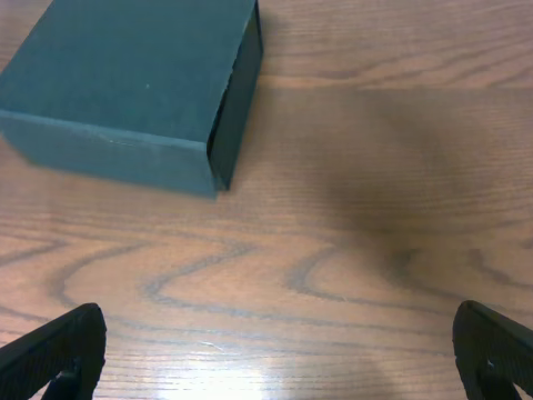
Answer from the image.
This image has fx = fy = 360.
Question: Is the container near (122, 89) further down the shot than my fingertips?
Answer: No

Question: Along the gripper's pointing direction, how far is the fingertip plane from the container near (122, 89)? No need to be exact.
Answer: Roughly 10 in

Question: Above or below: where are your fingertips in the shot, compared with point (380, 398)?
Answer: Above

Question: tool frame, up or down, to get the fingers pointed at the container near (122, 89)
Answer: Up

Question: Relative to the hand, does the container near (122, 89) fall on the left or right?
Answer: Left

